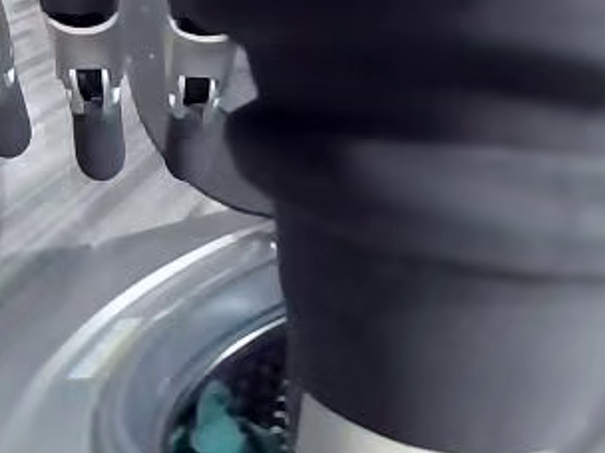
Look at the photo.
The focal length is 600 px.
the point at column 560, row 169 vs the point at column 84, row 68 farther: the point at column 84, row 68
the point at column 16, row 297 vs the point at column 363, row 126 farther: the point at column 16, row 297
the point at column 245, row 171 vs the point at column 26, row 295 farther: the point at column 26, row 295
